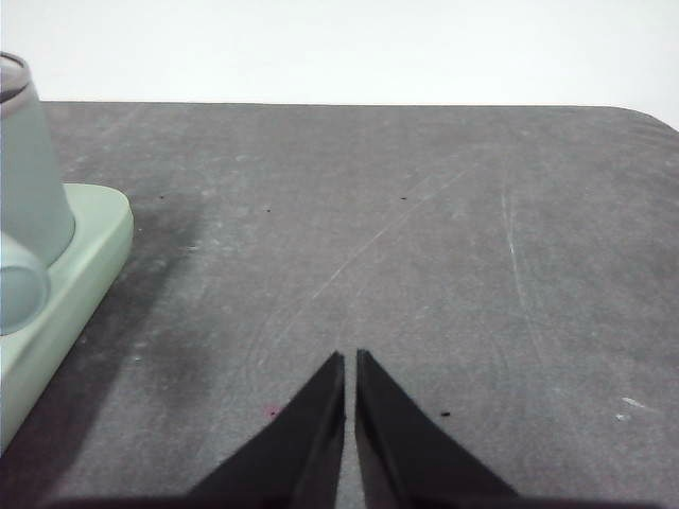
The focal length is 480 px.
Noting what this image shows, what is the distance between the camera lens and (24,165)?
0.764ft

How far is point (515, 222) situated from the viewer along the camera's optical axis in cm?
41.4

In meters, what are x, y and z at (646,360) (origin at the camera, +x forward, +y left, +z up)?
(0.282, -0.175, -0.063)

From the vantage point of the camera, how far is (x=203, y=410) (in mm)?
247

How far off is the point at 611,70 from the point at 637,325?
0.488 metres

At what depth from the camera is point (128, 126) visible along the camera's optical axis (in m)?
0.592

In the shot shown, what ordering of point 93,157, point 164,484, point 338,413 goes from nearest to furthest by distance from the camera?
1. point 338,413
2. point 164,484
3. point 93,157

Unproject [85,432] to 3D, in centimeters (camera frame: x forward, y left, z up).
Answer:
(23.5, 12.8, -8.8)

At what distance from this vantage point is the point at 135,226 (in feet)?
1.304

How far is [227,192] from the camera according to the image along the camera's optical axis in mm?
454

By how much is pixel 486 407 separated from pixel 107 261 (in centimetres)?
23.0

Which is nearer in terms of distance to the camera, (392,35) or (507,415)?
(507,415)

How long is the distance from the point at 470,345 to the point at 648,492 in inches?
4.34

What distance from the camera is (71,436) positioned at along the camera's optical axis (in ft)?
0.764

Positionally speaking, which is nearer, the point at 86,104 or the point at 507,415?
the point at 507,415

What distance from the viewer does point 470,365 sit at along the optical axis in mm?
277

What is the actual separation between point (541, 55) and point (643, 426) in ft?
1.799

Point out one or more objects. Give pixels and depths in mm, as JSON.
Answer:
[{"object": "dark grey table", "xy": [424, 212], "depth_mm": 426}]
